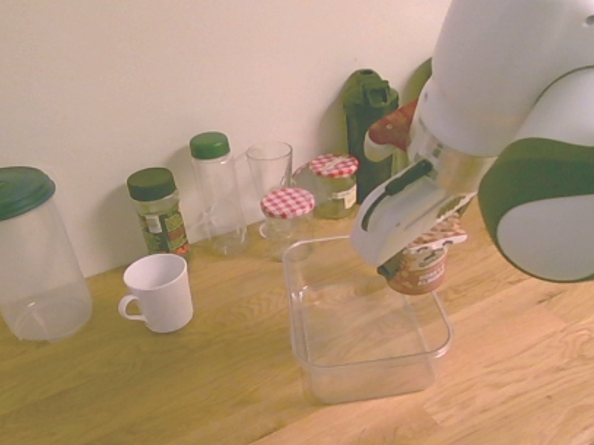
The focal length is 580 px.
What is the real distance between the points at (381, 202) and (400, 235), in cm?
5.3
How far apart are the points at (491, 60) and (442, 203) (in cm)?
16.7
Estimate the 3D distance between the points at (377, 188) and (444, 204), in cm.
8.1
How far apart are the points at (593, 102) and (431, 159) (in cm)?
13.9
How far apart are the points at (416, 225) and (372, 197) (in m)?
0.06
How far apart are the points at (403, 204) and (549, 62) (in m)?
0.15
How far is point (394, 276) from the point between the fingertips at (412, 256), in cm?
4.4
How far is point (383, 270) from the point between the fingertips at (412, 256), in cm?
4.4
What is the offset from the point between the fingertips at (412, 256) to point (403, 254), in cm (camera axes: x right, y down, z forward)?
-1.8, 0.2, -7.0
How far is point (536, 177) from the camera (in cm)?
32.1
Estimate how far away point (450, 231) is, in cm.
63.1
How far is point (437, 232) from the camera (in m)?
0.65
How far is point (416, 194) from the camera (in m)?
0.47
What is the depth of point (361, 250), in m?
0.51
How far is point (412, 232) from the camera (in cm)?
51.5
